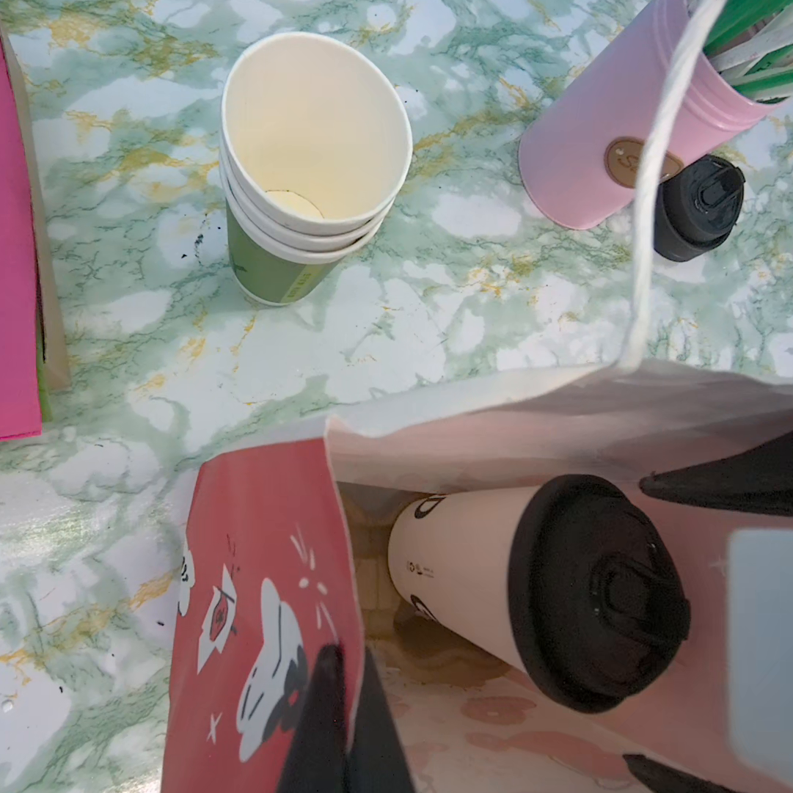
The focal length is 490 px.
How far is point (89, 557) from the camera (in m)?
0.293
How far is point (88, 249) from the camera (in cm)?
32.3
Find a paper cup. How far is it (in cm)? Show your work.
Pixel: (318, 136)
Endpoints: (222, 134), (411, 134)
Size in the image = 411 − 222 = 189 px
Actual size ≈ 9.0 cm
Distance = focal length × actual size ÷ size in the image = 490 × 9.0 ÷ 189 = 23.3 cm
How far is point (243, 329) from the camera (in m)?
0.345
